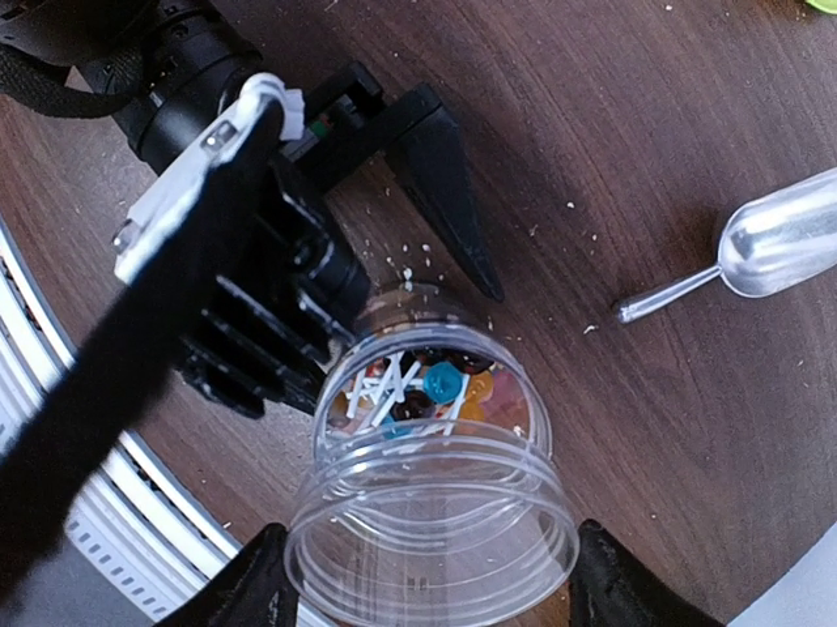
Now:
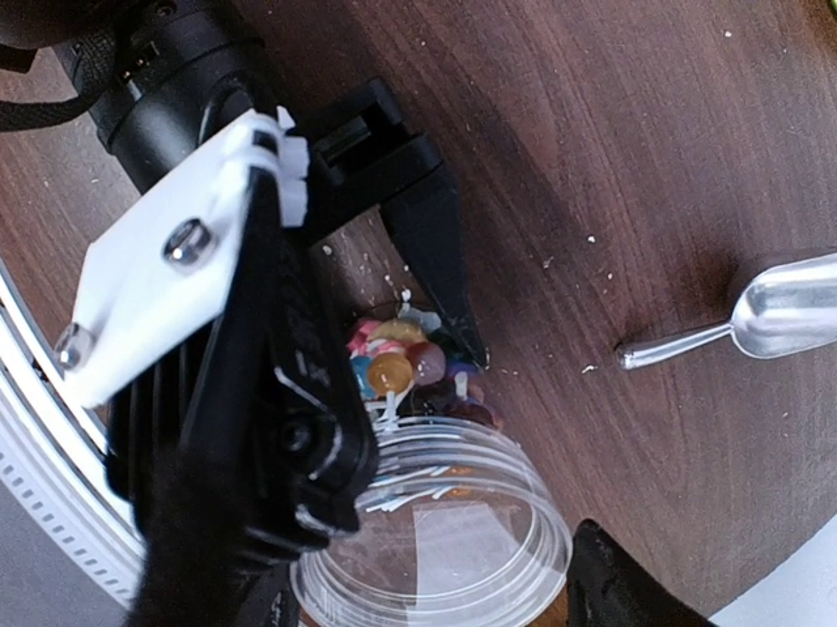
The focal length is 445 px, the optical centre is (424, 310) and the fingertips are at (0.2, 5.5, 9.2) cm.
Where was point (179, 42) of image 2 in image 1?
[193, 55]
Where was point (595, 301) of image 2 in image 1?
[584, 262]
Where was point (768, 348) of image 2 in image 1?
[763, 287]
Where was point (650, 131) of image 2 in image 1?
[609, 102]
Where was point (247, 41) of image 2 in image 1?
[248, 53]
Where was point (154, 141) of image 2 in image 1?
[177, 135]
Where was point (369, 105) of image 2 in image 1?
[351, 83]
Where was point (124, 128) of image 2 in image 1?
[150, 133]
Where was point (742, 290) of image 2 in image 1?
[722, 231]
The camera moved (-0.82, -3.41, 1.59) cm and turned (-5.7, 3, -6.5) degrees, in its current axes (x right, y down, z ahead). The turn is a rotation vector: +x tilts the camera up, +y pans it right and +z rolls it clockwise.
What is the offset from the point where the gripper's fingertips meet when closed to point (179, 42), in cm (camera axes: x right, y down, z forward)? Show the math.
Match in image 1: (193, 55)
Lens distortion: too large to triangulate
Depth: about 8.9 cm
Right of the camera: about -6.4 cm
Down from the camera: about -7.0 cm
Offset = (right, down, depth) - fingertips = (-6.4, -7.0, 8.9) - (0.2, 5.5, 9.2) = (-6.6, -12.5, -0.3) cm
Would closing now pinch that exact spot? no
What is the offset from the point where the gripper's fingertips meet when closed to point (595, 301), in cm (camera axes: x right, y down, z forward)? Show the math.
Match in image 1: (584, 262)
Lens distortion: small
With the camera's turn undone = (584, 262) rotated by (5.7, -3, 6.5) degrees = (567, 235)
Shift in y = 235 - 301 = -66 px
Pixels from centre = 235 - 310 = -75 px
Depth = (focal length * move down - pixels from centre * move ahead) / shift = (445 * (-3.41) - (-75) * 1.59) / (-66) = (-1517.45 - (-119.25)) / (-66) = -1398.2 / (-66) = 21.2 cm
Right of the camera: about 8.6 cm
Down from the camera: about -0.5 cm
Offset = (right, down, depth) - fingertips = (8.6, -0.5, 21.2) - (0.2, 5.5, 9.2) = (8.4, -6.0, 12.0) cm
Would closing now pinch that exact spot? no
